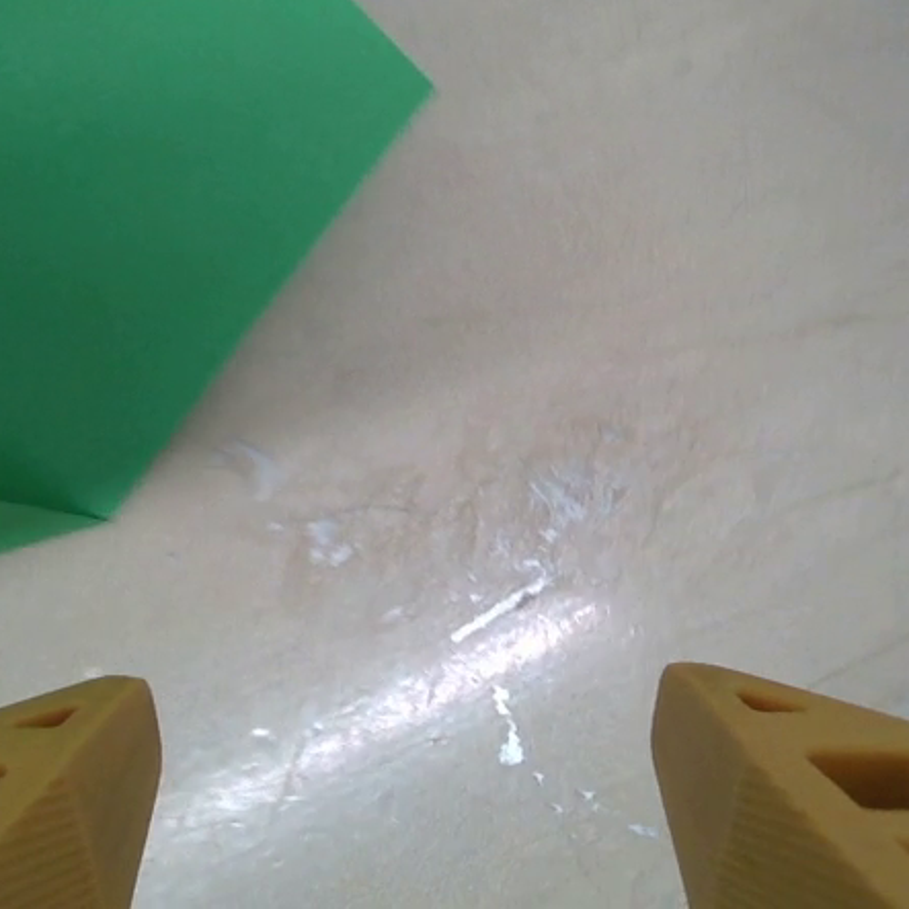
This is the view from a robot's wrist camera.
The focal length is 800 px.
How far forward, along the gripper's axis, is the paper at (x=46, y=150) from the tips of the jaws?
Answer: Approximately 8.1 cm
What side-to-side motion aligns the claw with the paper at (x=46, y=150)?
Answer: Left: 6.4 cm
